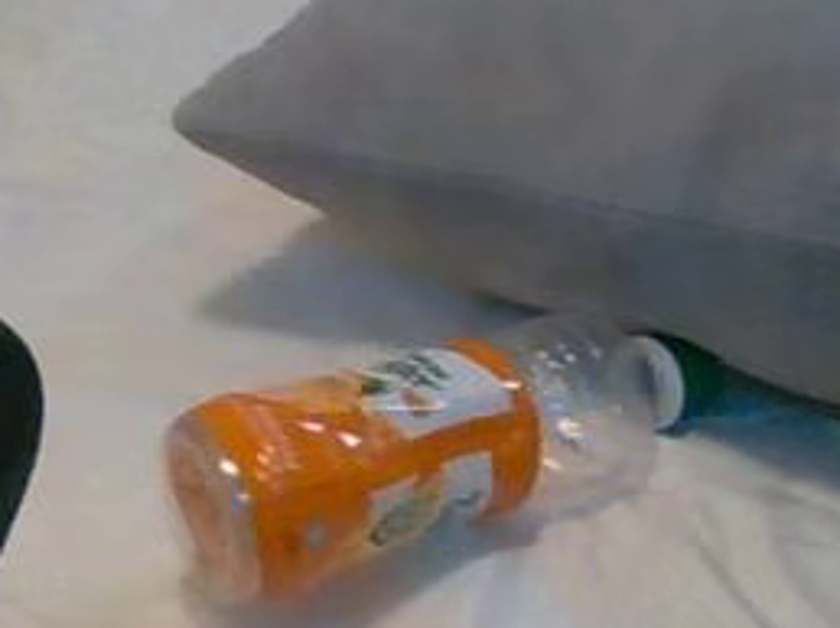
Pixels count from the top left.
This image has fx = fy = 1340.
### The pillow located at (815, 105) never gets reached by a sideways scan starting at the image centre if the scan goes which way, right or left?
Left

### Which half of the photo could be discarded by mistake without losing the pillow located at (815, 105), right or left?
Left

